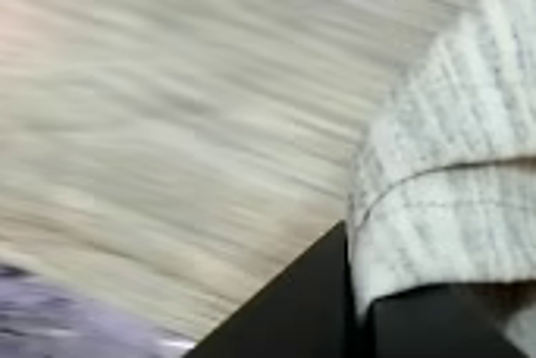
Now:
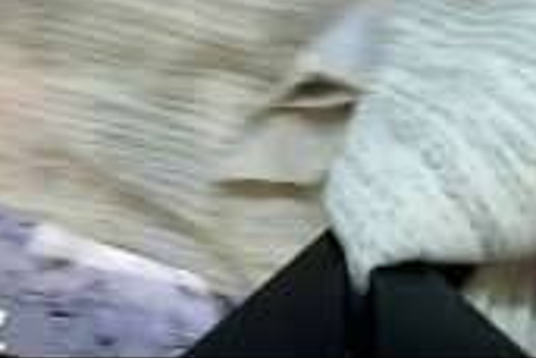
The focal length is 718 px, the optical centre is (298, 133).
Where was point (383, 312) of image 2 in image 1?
on the gripper
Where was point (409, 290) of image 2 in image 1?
on the gripper
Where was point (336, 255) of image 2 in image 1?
on the gripper
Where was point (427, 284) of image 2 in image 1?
on the gripper
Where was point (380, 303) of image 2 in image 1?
on the gripper
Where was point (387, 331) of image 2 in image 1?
on the gripper
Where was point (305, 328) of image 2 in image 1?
on the gripper
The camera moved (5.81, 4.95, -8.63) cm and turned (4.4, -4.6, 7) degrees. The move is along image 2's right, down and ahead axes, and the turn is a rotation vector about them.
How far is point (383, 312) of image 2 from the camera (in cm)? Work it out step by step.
Match in image 1: it moves with the camera, so can't triangulate
Depth ≈ 11.9 cm
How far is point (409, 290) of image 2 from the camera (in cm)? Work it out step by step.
Match in image 1: it moves with the camera, so can't triangulate
Depth ≈ 12.6 cm
